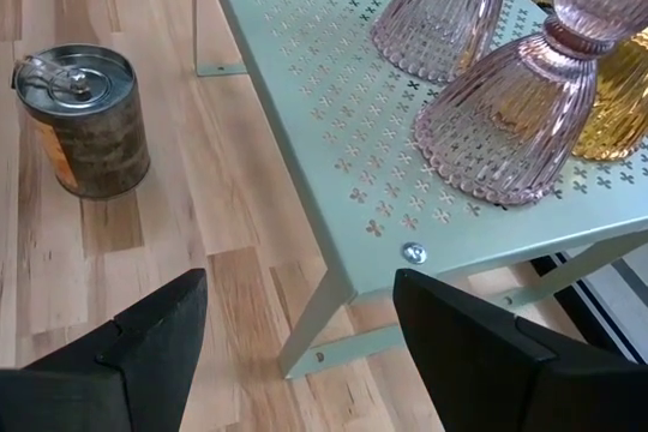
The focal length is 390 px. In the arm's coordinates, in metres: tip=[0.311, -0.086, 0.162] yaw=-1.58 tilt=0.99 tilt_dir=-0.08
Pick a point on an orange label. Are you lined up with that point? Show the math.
Orange label: pixel (49, 138)
Spot straight below the gripper: (257, 403)
Gap right in the image: about -0.149 m
Gap up in the image: about 0.143 m
Image right, in the arm's axes = (cos(yaw), sin(yaw)) = (cos(-1.58), sin(-1.58)) = (-0.009, -1.000)
Image up, in the arm's axes = (-sin(yaw), cos(yaw)) = (1.000, -0.009)
Move = gap right * image right + gap up * image up = -0.149 * (-0.009, -1.000) + 0.143 * (1.000, -0.009) = (0.144, 0.148) m
New position = tip + move = (0.311, -0.086) + (0.144, 0.148) = (0.455, 0.062) m
Length of the move = sqrt(0.144^2 + 0.148^2) = 0.206 m
Lined up (within 0.02 m)? 0.206 >= 0.02, so no
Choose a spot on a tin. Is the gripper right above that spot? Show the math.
Tin: pixel (76, 85)
Spot straight below the gripper: (257, 403)
Gap right in the image: about -0.134 m
Gap up in the image: about 0.170 m
Image right, in the arm's axes = (cos(yaw), sin(yaw)) = (cos(-1.58), sin(-1.58)) = (-0.009, -1.000)
Image up, in the arm's axes = (-sin(yaw), cos(yaw)) = (1.000, -0.009)
Move = gap right * image right + gap up * image up = -0.134 * (-0.009, -1.000) + 0.170 * (1.000, -0.009) = (0.171, 0.132) m
New position = tip + move = (0.311, -0.086) + (0.171, 0.132) = (0.482, 0.046) m
Length of the move = sqrt(0.171^2 + 0.132^2) = 0.216 m
Lined up (within 0.02 m)? 0.216 >= 0.02, so no
